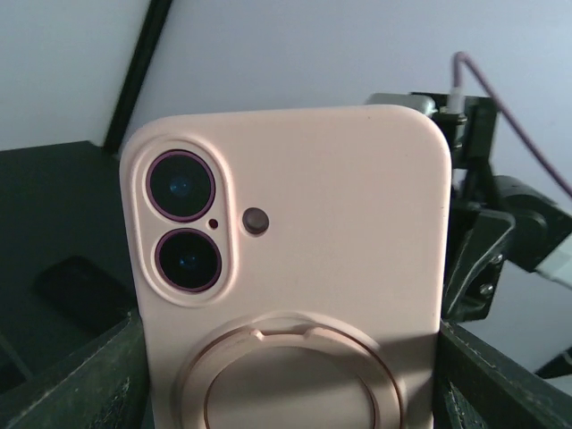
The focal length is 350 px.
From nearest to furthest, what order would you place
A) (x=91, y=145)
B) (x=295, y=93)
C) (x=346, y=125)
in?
1. (x=346, y=125)
2. (x=295, y=93)
3. (x=91, y=145)

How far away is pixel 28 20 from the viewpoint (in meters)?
0.52

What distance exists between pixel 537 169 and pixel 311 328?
65.5cm

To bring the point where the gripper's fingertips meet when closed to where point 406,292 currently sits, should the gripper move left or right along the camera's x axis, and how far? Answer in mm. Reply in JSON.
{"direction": "right", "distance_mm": 27}

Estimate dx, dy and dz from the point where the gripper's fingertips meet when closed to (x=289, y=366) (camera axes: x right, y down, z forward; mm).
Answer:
(0, 3, -12)

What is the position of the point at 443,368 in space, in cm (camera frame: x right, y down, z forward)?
(3.7, 3.6, 8.3)

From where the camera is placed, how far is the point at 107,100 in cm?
75.3

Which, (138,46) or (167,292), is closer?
(167,292)

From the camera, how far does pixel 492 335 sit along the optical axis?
0.67 meters

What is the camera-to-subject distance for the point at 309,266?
8.0cm

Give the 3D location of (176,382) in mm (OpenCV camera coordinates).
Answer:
(-28, 42, 87)

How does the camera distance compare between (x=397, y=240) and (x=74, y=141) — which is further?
(x=74, y=141)

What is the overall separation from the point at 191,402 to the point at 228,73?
0.70m

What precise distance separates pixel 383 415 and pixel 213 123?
7.8 centimetres

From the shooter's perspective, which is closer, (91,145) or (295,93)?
(295,93)

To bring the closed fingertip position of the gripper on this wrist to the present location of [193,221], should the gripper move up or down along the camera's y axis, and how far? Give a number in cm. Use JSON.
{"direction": "up", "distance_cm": 3.2}

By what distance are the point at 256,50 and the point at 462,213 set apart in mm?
571

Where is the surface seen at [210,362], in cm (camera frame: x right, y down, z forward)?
(-1.8, 3.4, 8.2)

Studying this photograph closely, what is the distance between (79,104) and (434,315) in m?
0.80

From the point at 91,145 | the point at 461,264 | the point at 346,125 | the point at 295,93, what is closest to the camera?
the point at 346,125

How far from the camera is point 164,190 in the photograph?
7.8 centimetres

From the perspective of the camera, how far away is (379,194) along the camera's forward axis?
0.08 meters

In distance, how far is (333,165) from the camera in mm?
76

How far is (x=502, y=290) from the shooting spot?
0.64 m

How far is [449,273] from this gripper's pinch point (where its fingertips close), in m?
0.12

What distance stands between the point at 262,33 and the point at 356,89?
0.21 m

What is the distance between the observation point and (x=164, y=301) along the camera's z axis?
0.08m
